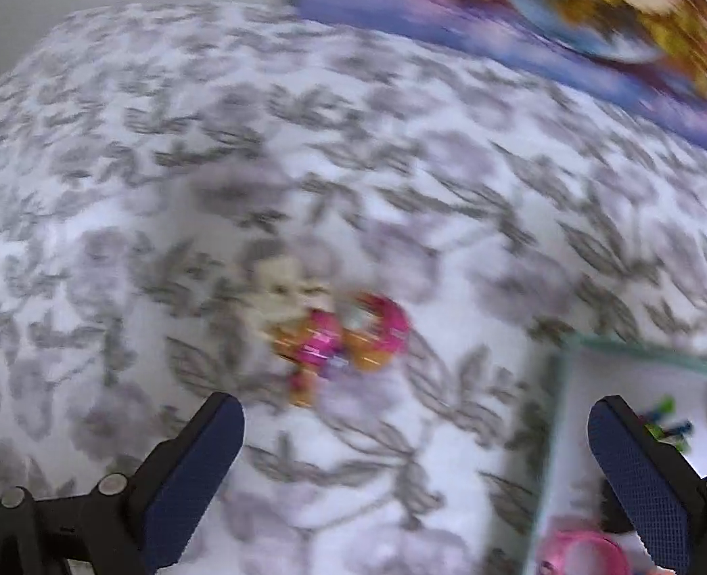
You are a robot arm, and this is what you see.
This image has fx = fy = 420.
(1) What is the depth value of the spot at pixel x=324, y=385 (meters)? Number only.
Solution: 0.245
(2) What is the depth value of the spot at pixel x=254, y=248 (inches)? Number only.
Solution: 11.2
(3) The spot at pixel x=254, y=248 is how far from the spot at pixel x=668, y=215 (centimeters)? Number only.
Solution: 34.9
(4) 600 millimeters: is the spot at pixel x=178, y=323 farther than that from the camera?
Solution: no
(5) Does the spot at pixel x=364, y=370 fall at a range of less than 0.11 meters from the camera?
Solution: no
